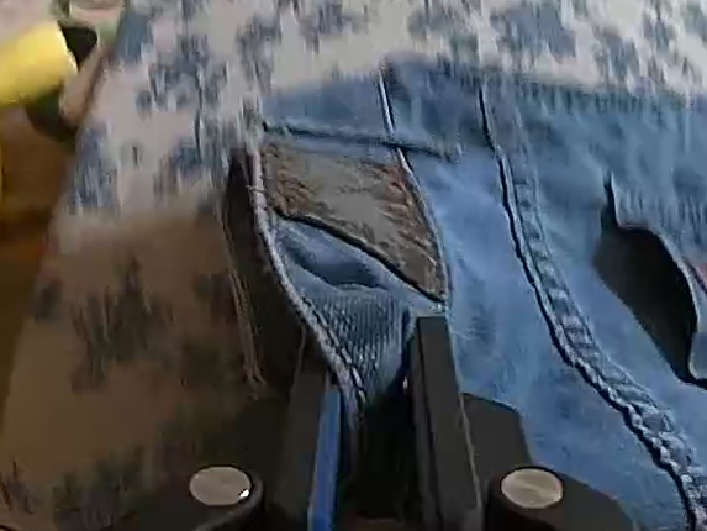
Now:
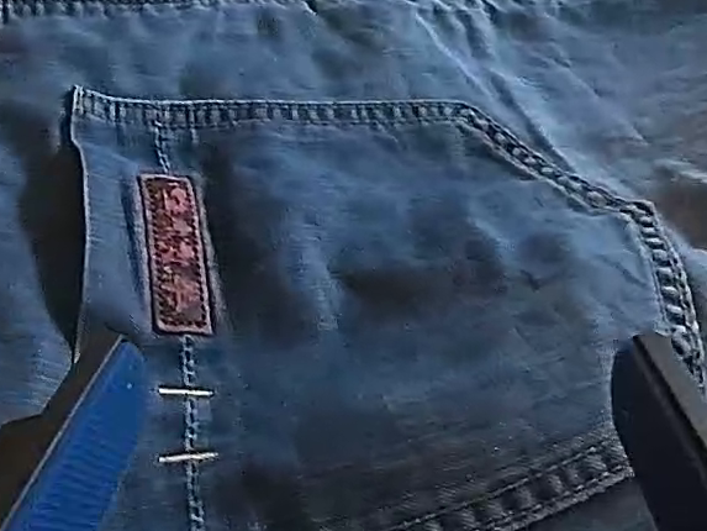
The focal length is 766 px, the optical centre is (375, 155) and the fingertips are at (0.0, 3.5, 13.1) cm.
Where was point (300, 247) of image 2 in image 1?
out of view
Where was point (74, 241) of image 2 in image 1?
[668, 299]
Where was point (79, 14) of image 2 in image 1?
[578, 112]
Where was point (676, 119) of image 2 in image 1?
out of view
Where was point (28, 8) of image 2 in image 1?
[533, 101]
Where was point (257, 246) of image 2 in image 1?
out of view
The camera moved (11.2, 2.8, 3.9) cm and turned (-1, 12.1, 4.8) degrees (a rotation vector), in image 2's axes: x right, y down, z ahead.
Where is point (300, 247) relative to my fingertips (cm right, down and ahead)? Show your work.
Match in image 1: out of view, so can't triangulate
Depth by eye ≈ 19.0 cm
Right of the camera = (x − centre x) × depth ÷ focal length = (300 − 375) × 19.0 ÷ 766 = -1.9 cm
Down from the camera = (y − centre y) × depth ÷ focal length = (247 − 155) × 19.0 ÷ 766 = 2.3 cm
Offset = (right, down, depth) − fingertips = (-1.9, 2.3, 19.0) − (0.0, 3.5, 13.1) = (-1.9, -1.2, 5.9) cm
Would closing now pinch that exact spot? no
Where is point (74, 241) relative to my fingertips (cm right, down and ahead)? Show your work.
Match in image 1: (668, 299)
Lens distortion: too large to triangulate
Depth by eye ≈ 17.8 cm
Right of the camera ≈ -7.4 cm
Down from the camera ≈ 2.1 cm
Offset = (right, down, depth) − fingertips = (-7.4, 2.1, 17.8) − (0.0, 3.5, 13.1) = (-7.4, -1.4, 4.7) cm
Would closing now pinch that exact spot? no
